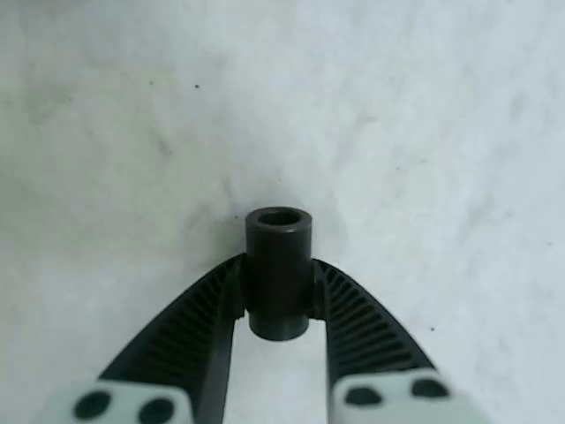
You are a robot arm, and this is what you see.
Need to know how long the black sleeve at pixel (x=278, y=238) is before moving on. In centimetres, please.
4.3
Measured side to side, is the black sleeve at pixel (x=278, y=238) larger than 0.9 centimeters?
yes
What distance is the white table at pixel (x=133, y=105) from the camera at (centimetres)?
12.9
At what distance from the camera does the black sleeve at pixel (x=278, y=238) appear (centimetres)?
11.7
